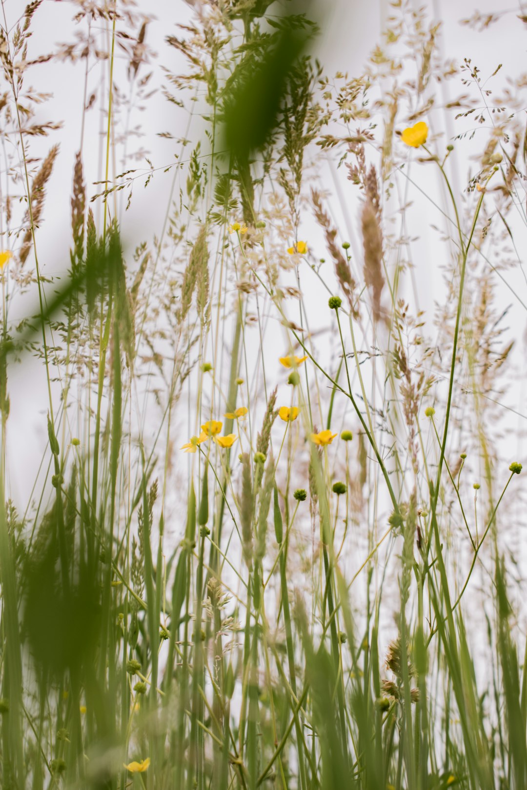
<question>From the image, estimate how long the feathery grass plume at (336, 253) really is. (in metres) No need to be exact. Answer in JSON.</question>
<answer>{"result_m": 0.09}</answer>
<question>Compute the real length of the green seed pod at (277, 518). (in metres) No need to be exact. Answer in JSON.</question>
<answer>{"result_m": 0.04}</answer>
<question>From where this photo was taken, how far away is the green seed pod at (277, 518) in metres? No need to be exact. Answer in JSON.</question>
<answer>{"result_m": 0.52}</answer>
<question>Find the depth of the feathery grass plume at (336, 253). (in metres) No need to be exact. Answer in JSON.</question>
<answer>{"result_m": 0.47}</answer>
